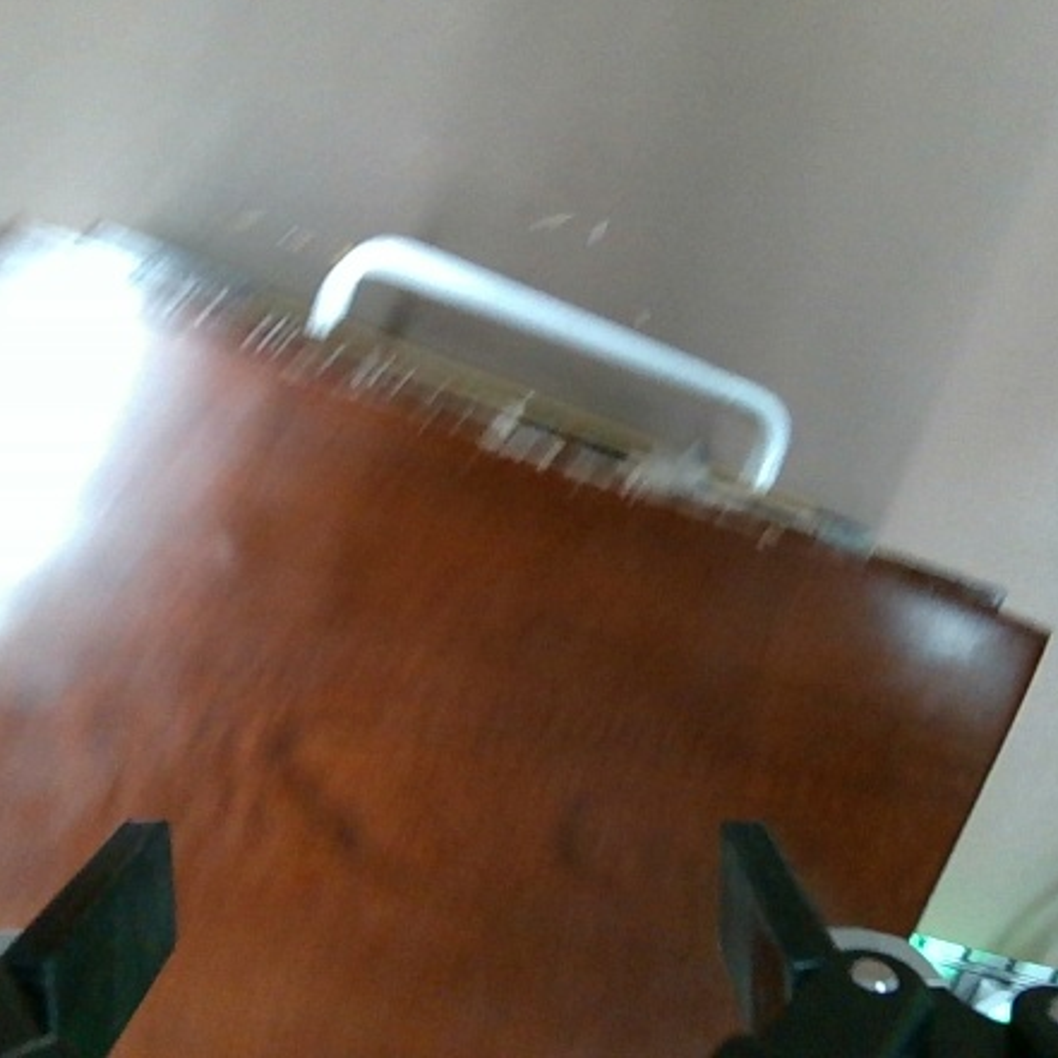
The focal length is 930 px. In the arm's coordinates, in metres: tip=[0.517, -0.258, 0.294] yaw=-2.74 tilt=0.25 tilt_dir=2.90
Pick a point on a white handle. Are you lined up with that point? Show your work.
White handle: at (418, 267)
Spot straight below the gripper: (397, 644)
Error right in the image ~ 0.018 m
Error up in the image ~ 0.100 m
Image right, in the arm's axes = (cos(yaw), sin(yaw)) = (cos(-2.74), sin(-2.74)) = (-0.920, -0.391)
Image up, in the arm's axes = (-sin(yaw), cos(yaw)) = (0.391, -0.920)
Move = error right * image right + error up * image up = 0.018 * (-0.920, -0.391) + 0.100 * (0.391, -0.920) = (0.023, -0.099) m
New position = tip + move = (0.517, -0.258) + (0.023, -0.099) = (0.540, -0.357) m
Length of the move = sqrt(0.023**2 + (-0.099)**2) = 0.102 m
Lined up (within 0.02 m)? 0.102 >= 0.02, so no
